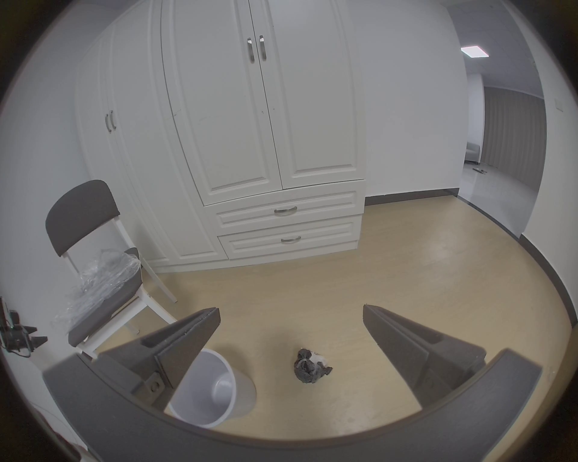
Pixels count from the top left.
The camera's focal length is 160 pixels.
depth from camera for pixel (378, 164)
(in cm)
The camera sees pixel (378, 164) at a depth of 114.9 cm.

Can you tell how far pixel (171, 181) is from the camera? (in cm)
The z-distance from the camera to pixel (171, 181) is 62.4 cm.

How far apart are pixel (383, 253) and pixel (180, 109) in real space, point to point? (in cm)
Measured point to point, pixel (383, 253) and pixel (180, 109) are 126.9 cm apart.

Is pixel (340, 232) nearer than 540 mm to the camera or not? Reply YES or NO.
NO

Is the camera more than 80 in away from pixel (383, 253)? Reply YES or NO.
NO

